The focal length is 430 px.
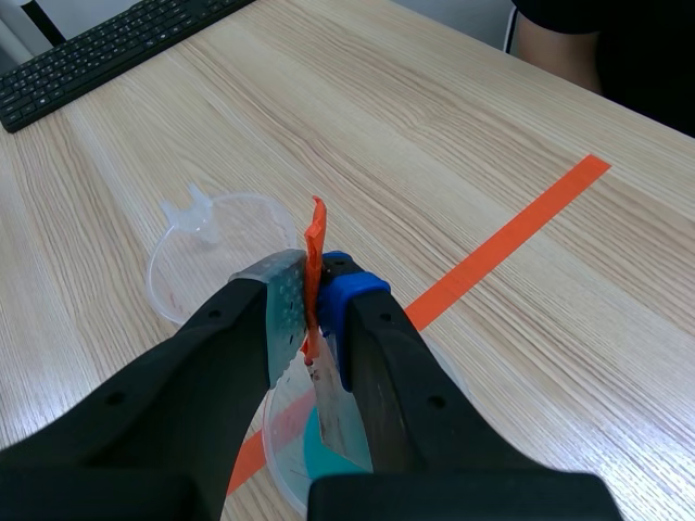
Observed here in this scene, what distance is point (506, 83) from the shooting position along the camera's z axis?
418 millimetres

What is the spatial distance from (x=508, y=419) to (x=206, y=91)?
467mm

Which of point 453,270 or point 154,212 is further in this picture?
point 154,212

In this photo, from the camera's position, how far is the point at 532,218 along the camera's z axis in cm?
33.1

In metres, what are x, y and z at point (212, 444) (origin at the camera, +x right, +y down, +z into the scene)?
(-0.027, 0.036, 0.082)

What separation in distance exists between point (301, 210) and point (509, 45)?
483 millimetres

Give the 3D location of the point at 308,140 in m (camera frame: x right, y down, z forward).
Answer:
(-0.045, -0.118, 0.426)

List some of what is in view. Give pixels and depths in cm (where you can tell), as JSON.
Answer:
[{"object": "empty clear measuring cup", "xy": [201, 254]}, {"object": "black keyboard", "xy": [109, 49], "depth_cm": 56.5}, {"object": "grey metal plate", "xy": [329, 418]}, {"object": "small red tag", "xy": [314, 248], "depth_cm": 12.0}]

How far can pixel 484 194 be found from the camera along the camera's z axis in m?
0.352

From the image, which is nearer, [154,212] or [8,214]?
[154,212]

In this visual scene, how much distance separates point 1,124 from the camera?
20.99 inches

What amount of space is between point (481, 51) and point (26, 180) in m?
0.525

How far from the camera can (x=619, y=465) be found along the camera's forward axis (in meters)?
0.239

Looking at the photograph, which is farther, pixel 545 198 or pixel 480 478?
pixel 545 198

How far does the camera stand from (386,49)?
48.3cm

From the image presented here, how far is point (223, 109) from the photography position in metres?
0.478

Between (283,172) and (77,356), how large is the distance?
0.777ft

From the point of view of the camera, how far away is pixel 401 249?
0.340m
